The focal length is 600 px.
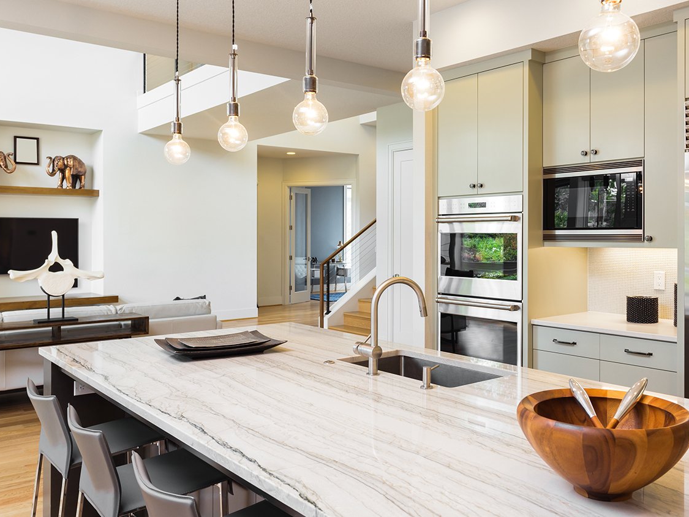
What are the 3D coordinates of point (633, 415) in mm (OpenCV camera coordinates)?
(604, 328, 1223)

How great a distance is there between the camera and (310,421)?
158 cm

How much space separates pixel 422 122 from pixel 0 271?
20.4 ft

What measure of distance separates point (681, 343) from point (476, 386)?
5.33ft

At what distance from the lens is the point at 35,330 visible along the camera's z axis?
4.96 m

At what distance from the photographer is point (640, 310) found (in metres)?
3.52

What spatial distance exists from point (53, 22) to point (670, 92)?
3.87 metres

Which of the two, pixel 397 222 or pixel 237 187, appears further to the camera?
pixel 237 187

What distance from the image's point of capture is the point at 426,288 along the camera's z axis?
14.2ft

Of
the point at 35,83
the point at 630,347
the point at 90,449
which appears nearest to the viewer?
the point at 90,449

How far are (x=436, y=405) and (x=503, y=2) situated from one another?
2.98 metres

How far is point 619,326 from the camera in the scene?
3422mm

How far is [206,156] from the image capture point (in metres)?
9.40

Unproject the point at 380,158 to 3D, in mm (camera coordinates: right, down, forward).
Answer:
(418, -1167, 6965)

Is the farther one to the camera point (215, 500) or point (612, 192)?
point (612, 192)

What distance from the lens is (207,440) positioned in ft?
4.74

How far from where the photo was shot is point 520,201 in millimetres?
3746

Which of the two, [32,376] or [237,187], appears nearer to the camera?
[32,376]

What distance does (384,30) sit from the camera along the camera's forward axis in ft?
14.8

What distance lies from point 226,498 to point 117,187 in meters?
7.21

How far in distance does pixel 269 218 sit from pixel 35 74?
4671 mm

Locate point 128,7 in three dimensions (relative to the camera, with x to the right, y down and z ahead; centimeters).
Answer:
(-146, -171, 414)

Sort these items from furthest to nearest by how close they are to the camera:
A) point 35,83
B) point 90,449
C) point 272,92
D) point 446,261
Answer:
point 35,83
point 272,92
point 446,261
point 90,449
